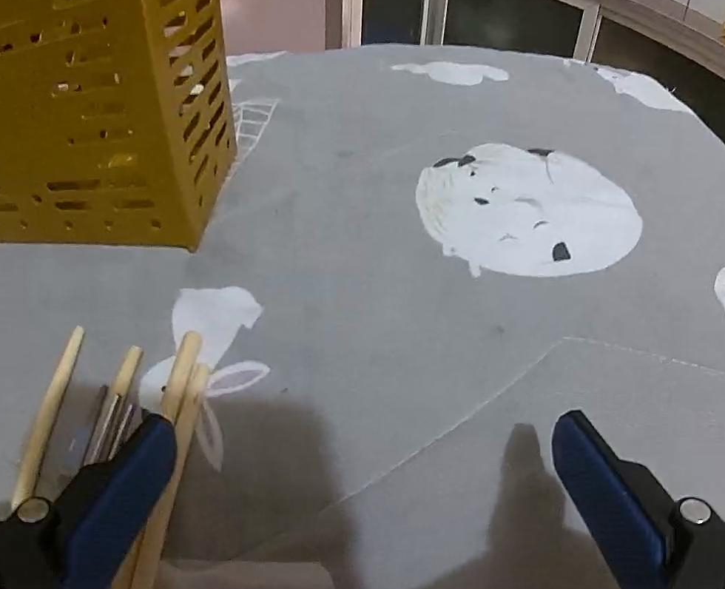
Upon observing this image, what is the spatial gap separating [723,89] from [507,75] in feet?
2.75

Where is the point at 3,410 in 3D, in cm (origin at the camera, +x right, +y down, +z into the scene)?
(-12.6, 4.2, 12.0)

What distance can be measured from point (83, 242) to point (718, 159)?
405mm

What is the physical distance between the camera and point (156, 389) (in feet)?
0.43

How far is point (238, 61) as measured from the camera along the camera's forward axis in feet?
0.93

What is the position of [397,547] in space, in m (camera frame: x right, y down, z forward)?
(0.009, 0.066, 0.106)

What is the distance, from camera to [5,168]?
0.466ft

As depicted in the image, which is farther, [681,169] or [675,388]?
[681,169]

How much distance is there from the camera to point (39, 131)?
0.430 ft

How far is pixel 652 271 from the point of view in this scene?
0.568 feet

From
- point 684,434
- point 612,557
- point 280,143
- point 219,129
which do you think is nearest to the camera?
point 612,557

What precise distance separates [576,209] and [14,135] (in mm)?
247

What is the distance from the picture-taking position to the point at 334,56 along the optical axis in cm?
28.9

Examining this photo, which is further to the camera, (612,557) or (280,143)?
(280,143)

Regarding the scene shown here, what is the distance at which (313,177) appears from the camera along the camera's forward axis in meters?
0.20

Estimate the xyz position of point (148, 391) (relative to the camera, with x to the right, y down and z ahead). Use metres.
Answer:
(-0.068, 0.031, 0.132)

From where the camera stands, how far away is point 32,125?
0.423 ft

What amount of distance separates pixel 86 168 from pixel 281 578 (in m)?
0.15

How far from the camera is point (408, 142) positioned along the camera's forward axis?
22.1 cm

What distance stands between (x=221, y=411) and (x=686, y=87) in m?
1.12

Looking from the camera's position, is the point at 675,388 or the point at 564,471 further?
the point at 675,388

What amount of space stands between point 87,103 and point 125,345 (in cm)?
8.5

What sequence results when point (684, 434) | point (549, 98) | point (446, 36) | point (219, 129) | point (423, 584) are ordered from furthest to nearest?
point (446, 36) > point (549, 98) > point (219, 129) > point (684, 434) > point (423, 584)
